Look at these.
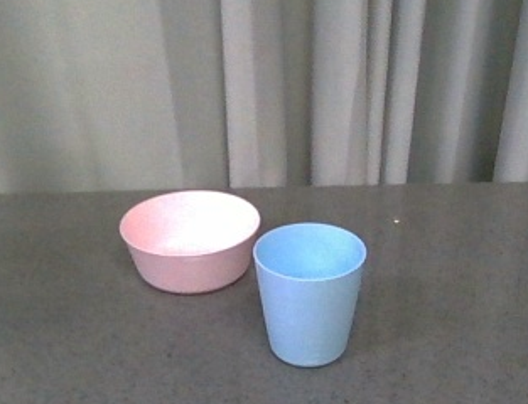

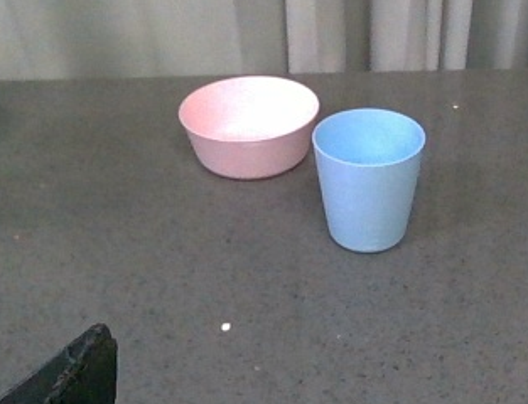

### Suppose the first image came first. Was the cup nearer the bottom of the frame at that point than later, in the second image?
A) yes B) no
A)

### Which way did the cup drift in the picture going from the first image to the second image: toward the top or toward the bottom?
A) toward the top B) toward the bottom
A)

